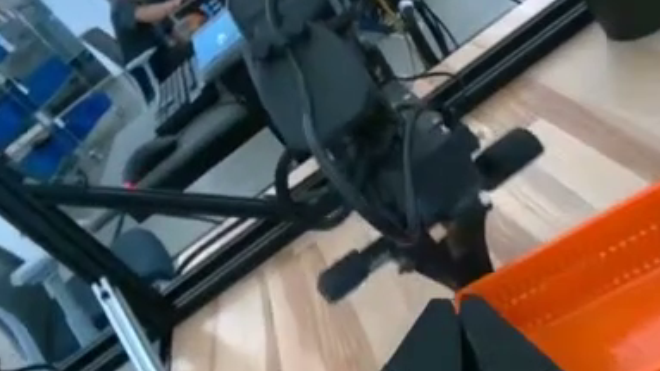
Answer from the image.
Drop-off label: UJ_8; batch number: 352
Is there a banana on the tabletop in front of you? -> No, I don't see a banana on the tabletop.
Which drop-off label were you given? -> UJ_8
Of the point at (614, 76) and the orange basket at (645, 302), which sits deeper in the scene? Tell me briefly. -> The point at (614, 76) is the farther one.
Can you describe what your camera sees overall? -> The view is tilted and shows a wooden tabletop with a bright orange plastic container at the lower right. A black robotic arm with cables and two dark gripper fingers reaches over the table, next to a black metal frame. Behind it is a room with blue seats, a person and a lit screen.
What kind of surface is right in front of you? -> It's a light wooden tabletop with streaks of darker brown grain.
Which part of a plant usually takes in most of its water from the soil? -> The roots
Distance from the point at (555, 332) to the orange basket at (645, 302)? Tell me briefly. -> Best guess: 60 millimeters.
